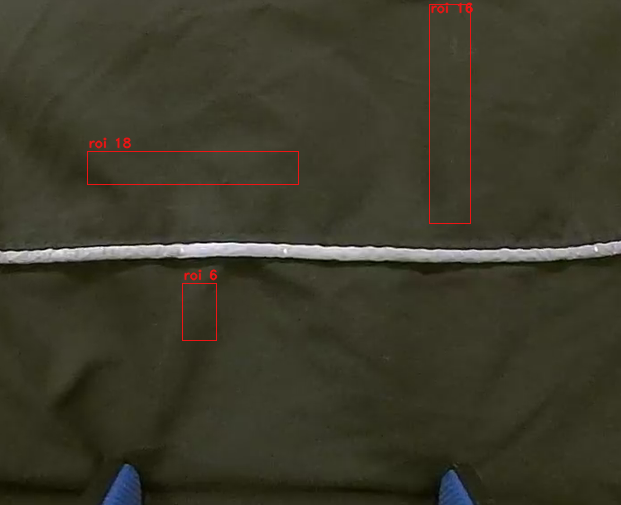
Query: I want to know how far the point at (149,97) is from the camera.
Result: 13.2 cm
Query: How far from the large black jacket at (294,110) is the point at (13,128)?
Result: 7.5 cm
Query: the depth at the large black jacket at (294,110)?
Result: 13.0 cm
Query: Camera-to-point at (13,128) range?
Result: 13.2 cm
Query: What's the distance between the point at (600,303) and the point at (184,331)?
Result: 9.5 cm
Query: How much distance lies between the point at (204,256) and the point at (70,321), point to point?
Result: 3.5 cm
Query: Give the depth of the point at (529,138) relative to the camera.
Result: 12.8 cm
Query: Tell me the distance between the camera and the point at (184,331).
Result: 11.6 cm
